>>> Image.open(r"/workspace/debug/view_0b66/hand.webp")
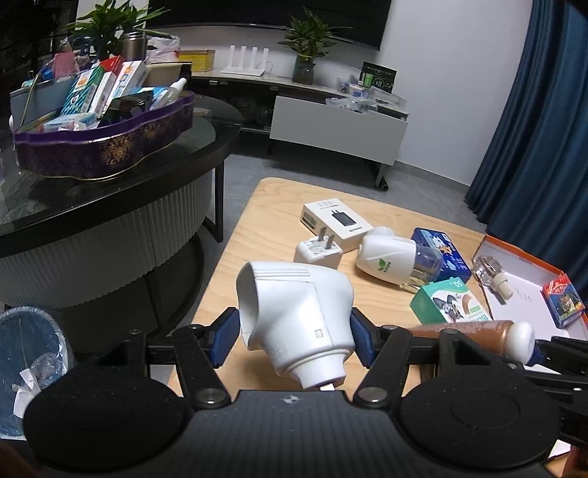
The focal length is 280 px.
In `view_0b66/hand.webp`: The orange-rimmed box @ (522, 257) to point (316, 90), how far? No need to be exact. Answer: About 111 cm
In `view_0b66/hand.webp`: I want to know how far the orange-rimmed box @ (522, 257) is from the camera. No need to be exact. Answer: About 34 cm
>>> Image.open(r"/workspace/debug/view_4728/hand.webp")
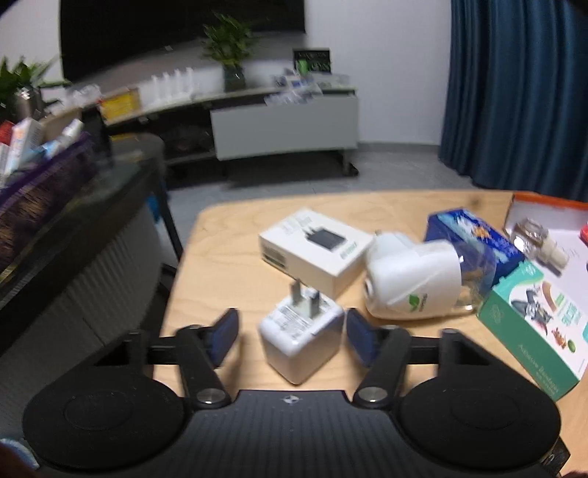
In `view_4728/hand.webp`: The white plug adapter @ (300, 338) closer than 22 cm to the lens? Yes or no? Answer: Yes
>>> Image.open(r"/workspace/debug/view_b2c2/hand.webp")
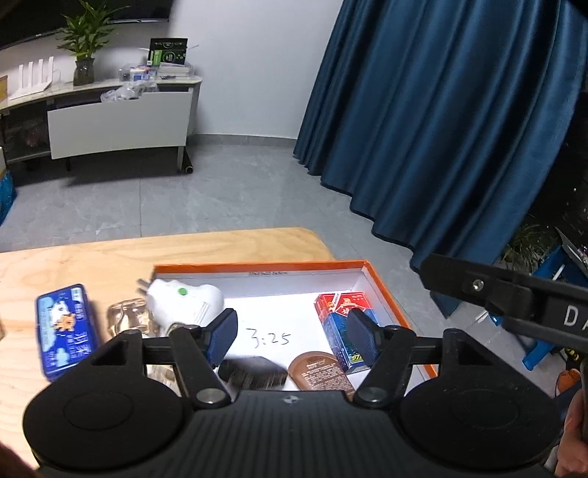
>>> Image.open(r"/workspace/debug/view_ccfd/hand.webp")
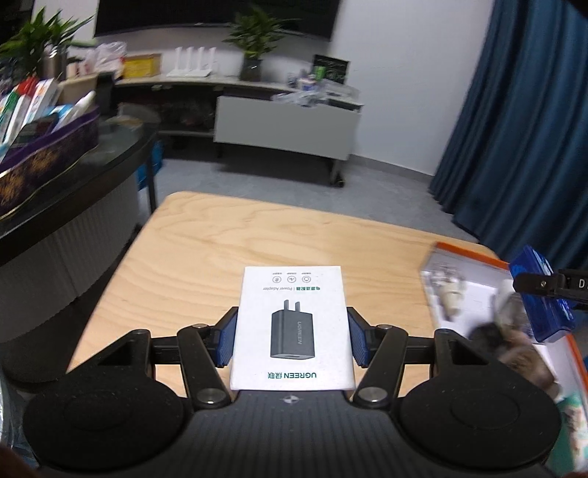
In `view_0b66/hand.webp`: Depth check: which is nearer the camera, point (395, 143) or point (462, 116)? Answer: Point (395, 143)
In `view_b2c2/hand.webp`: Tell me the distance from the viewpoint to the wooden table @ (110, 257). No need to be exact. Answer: About 27 cm
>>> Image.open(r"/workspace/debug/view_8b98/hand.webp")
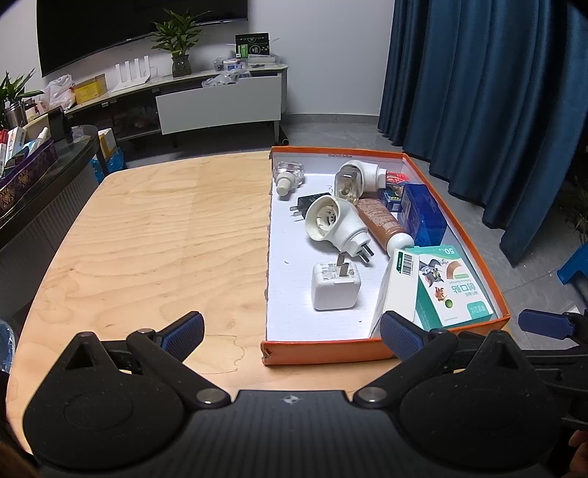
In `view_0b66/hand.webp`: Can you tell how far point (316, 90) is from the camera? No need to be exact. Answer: About 110 cm
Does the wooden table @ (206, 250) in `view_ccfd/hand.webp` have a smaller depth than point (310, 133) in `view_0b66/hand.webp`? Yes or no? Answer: Yes
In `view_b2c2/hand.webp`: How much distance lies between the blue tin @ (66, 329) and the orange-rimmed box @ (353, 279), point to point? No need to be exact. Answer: About 30 cm
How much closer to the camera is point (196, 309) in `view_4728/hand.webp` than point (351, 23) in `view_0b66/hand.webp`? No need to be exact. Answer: 87 cm
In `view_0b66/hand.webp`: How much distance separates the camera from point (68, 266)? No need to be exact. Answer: About 28 cm
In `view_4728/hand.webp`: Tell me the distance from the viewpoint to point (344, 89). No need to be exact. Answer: About 104 cm
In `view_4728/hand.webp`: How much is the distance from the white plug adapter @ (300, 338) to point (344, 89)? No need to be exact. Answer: About 121 cm
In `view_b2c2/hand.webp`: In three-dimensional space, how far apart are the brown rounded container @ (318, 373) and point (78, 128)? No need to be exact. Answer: About 113 cm
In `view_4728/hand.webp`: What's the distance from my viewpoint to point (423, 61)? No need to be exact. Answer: About 121 cm
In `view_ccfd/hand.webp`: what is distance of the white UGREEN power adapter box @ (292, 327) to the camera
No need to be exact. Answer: About 13 cm
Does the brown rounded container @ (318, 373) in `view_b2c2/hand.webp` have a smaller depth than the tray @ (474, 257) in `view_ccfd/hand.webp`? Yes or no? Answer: Yes
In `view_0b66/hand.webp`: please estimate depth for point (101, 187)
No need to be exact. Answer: About 23 cm
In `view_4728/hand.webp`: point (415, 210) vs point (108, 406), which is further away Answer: Point (415, 210)
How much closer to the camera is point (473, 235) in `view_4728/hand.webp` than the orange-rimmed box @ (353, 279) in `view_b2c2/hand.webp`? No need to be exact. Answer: 11 cm
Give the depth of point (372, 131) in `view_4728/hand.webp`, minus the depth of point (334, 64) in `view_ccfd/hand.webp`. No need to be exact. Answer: 35 cm
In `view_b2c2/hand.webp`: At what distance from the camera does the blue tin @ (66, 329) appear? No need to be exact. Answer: About 16 cm
